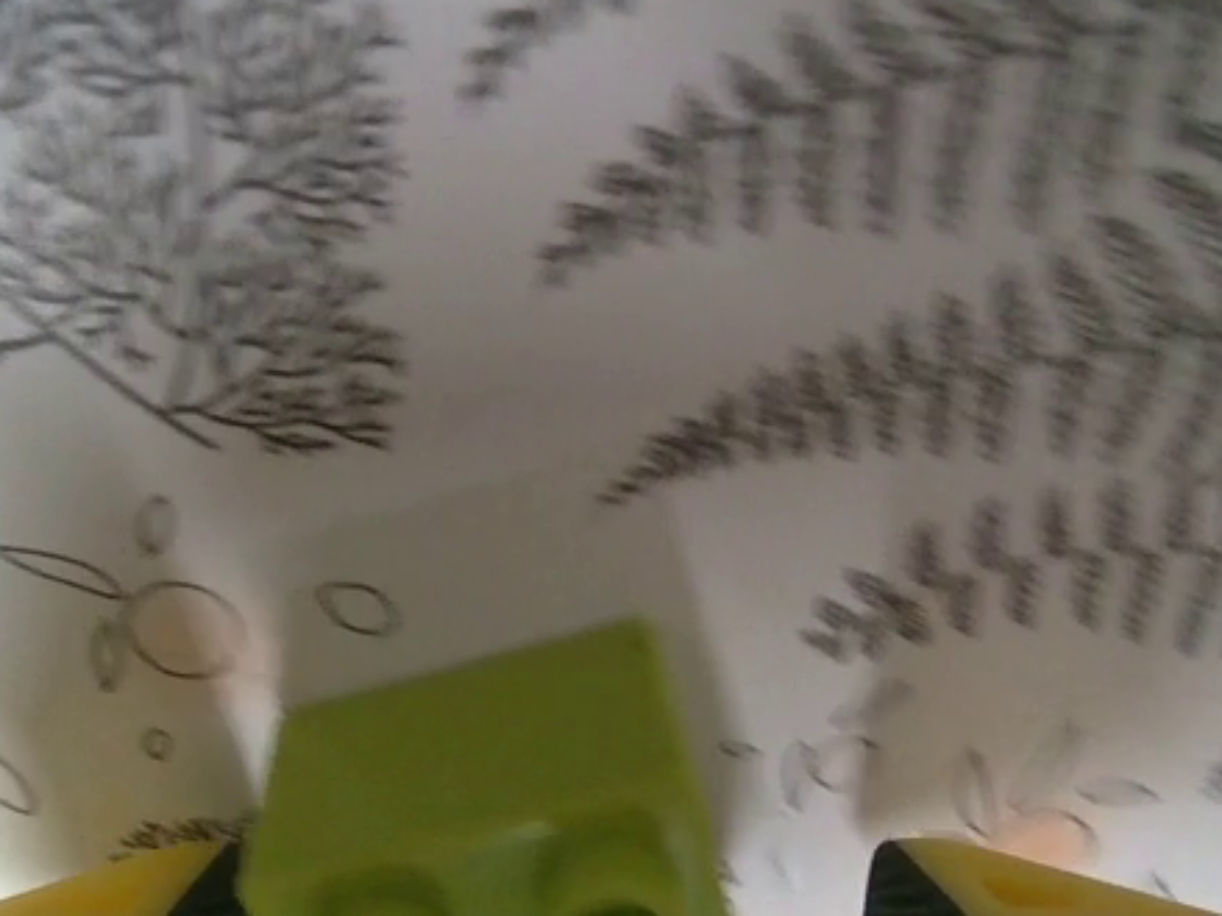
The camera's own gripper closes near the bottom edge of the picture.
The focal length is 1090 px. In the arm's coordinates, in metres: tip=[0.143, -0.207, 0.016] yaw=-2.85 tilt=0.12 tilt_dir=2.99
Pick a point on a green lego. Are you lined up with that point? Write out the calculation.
Green lego: at (480, 875)
Spot straight below the gripper: (562, 891)
Offset right in the picture ≈ -0.008 m
Offset up in the picture ≈ 0.016 m
Picture right, in the arm's axes = (cos(yaw), sin(yaw)) = (cos(-2.85), sin(-2.85)) = (-0.958, -0.287)
Picture up, in the arm's axes = (-sin(yaw), cos(yaw)) = (0.287, -0.958)
Move = offset right × picture right + offset up × picture up = -0.008 × (-0.958, -0.287) + 0.016 × (0.287, -0.958) = (0.012, -0.013) m
New position = tip + move = (0.143, -0.207) + (0.012, -0.013) = (0.155, -0.220) m
Length of the move = √(0.012² + (-0.013)²) = 0.018 m
Lined up (within 0.02 m)? 0.018 < 0.02, so yes
